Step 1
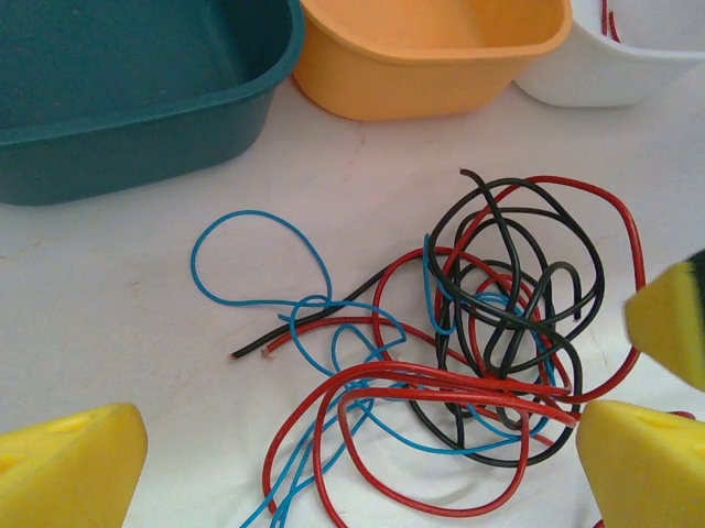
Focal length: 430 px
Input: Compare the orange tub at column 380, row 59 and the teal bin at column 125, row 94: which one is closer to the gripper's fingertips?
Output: the orange tub
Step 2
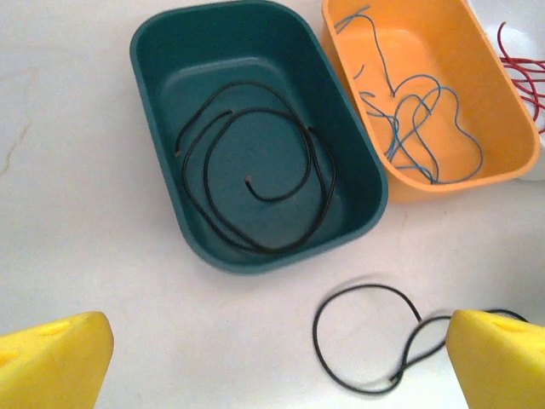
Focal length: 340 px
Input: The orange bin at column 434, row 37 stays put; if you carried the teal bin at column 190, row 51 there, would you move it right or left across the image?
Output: right
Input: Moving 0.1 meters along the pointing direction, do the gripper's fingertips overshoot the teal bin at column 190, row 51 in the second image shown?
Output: no
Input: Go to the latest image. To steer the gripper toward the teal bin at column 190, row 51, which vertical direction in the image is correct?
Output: up
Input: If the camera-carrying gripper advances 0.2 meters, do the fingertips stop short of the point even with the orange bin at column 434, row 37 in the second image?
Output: yes
